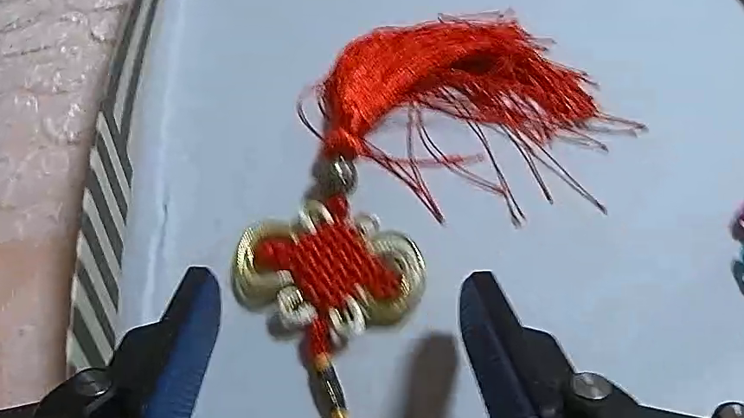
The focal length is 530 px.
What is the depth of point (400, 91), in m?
0.176
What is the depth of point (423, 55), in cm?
18.3
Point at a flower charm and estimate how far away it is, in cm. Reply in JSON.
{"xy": [327, 264], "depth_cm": 13.6}
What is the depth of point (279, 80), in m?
0.185
